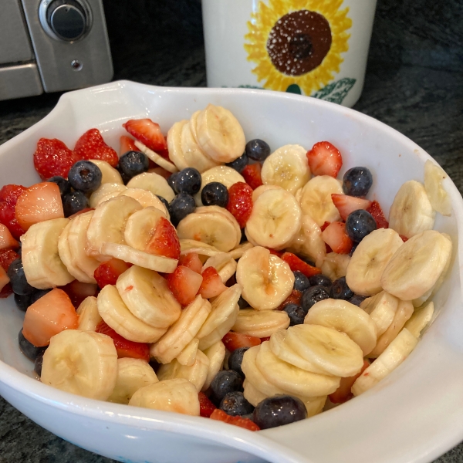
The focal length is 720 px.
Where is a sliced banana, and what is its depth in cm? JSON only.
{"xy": [80, 364], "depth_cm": 28.2}
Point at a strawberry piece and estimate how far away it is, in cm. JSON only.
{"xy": [49, 317], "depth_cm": 30.4}
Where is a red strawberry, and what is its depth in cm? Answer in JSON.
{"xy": [125, 344], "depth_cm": 29.8}
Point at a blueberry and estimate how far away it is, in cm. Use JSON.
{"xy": [278, 411], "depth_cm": 26.4}
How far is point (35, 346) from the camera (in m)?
0.30
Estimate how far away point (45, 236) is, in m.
0.32
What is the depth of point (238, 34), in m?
0.40
